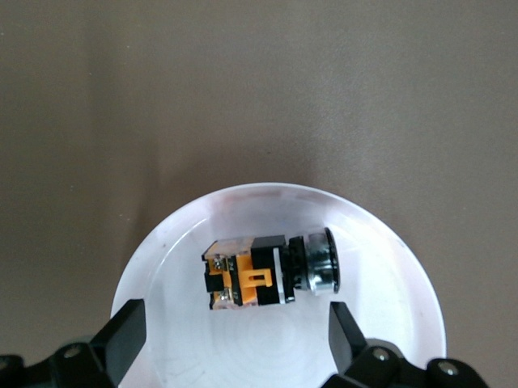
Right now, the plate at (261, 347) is 4.2 cm from the gripper tips.
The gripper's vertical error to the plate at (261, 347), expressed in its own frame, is 3.5 cm down.
